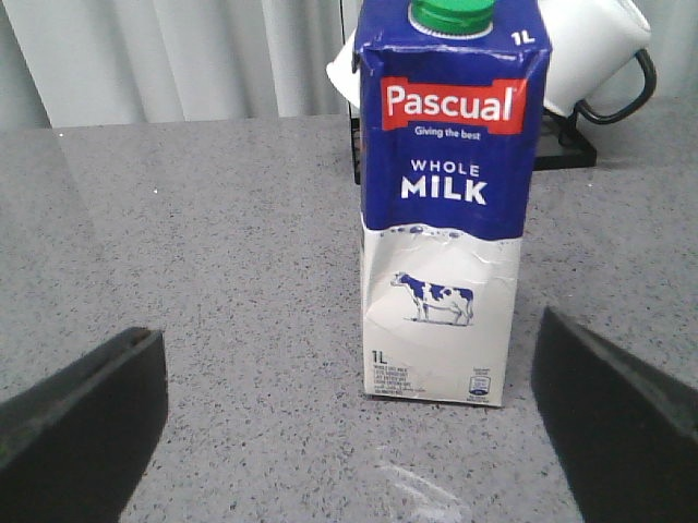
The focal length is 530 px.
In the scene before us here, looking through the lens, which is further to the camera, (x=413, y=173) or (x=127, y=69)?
(x=127, y=69)

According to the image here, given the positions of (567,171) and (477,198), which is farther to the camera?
(567,171)

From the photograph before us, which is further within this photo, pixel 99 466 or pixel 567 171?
pixel 567 171

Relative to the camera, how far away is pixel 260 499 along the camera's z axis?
0.259 meters

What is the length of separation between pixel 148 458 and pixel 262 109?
628 millimetres

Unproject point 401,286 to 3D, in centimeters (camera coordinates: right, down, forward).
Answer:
(2.5, 2.3, 25.3)

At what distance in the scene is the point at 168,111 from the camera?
67.7 cm

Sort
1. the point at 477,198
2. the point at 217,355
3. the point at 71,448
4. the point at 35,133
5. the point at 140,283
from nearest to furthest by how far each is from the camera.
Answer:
the point at 71,448 < the point at 477,198 < the point at 217,355 < the point at 140,283 < the point at 35,133

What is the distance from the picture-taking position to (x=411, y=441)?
278 millimetres

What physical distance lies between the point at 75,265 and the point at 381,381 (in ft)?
0.928

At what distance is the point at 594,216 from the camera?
43.6cm

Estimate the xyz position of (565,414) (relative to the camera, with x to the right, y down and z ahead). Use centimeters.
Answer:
(3.6, 3.0, 9.1)

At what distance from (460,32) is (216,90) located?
1.684 feet

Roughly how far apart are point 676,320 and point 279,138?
16.76 inches

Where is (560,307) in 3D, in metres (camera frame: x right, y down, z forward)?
(0.138, 0.046, 0.353)

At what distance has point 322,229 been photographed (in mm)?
450

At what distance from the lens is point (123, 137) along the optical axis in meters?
0.639

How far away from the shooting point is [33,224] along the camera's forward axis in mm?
489

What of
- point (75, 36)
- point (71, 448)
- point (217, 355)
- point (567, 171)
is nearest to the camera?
point (71, 448)

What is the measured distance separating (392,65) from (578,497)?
0.157m

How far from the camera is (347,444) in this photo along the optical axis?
0.280m

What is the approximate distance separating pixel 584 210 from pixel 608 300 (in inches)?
4.42

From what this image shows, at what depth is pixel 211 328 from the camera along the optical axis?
1.181ft
